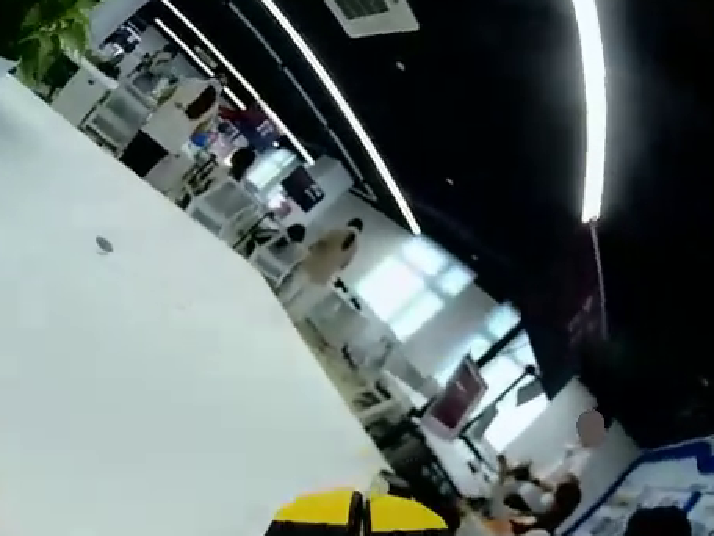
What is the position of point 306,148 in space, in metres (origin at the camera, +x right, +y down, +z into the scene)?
(-0.959, -2.330, 6.035)

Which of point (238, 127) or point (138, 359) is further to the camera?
point (238, 127)

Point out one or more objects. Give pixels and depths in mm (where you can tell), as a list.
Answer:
- bare white counter (158,381): 313 mm
- plant (41,5)

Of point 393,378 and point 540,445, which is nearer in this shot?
point 393,378

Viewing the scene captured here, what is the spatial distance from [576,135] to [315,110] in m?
4.016

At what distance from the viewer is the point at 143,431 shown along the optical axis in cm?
23.4

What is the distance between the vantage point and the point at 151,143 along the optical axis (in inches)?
84.15

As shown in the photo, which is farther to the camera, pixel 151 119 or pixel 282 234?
pixel 282 234

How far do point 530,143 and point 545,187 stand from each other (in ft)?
1.549

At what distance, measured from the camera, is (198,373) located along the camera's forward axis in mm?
395

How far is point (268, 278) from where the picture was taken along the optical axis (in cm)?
335.5

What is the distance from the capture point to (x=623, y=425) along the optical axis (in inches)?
113.96

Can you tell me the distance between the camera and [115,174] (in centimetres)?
67.7

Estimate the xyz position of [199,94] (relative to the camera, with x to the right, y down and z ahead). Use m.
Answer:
(-1.175, -1.391, 2.090)

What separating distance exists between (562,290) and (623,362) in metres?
3.517

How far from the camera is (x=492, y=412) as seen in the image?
5.482 ft

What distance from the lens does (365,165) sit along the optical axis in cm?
561.4

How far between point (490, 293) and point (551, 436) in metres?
2.337
